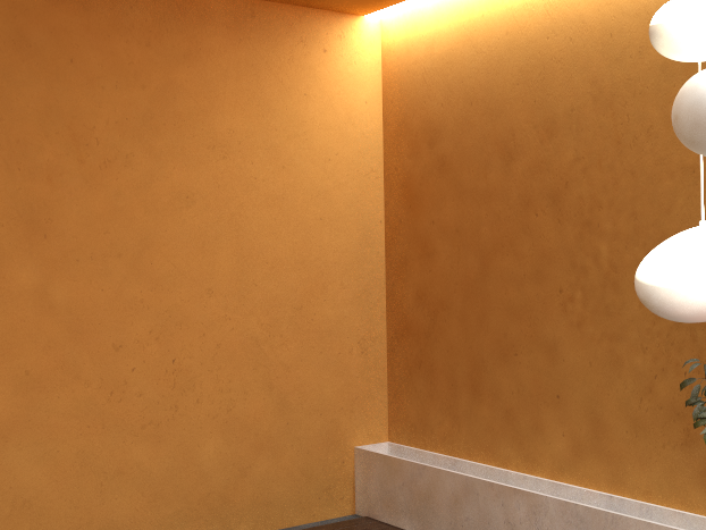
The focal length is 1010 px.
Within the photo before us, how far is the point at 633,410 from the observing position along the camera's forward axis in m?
4.56

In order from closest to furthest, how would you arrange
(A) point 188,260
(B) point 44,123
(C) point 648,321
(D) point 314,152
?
1. (C) point 648,321
2. (B) point 44,123
3. (A) point 188,260
4. (D) point 314,152

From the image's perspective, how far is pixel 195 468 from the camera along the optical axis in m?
5.49

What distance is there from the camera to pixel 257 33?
569cm

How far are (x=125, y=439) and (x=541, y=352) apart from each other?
7.16 ft

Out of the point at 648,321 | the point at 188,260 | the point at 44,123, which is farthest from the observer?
the point at 188,260

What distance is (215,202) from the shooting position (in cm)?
555

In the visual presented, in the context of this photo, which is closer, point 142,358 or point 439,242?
point 142,358

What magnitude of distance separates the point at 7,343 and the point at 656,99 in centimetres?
326

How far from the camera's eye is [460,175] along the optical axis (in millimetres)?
5559

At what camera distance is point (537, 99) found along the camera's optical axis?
504 centimetres

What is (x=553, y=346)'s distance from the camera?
16.4 feet

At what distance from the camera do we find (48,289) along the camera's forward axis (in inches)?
199

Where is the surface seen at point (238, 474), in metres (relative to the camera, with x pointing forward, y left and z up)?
(5.62, 0.63, -1.16)

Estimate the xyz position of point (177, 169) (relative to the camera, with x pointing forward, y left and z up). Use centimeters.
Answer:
(543, 93, 51)

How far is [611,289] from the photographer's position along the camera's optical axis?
4.66 metres

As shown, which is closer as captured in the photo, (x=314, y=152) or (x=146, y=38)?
(x=146, y=38)

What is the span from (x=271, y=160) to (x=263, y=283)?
70 cm

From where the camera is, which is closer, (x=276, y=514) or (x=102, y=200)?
(x=102, y=200)

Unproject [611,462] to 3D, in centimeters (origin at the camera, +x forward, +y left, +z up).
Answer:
(468, -121, -93)

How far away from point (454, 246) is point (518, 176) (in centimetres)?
64

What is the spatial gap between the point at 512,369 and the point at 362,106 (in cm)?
190

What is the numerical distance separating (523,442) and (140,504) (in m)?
2.01
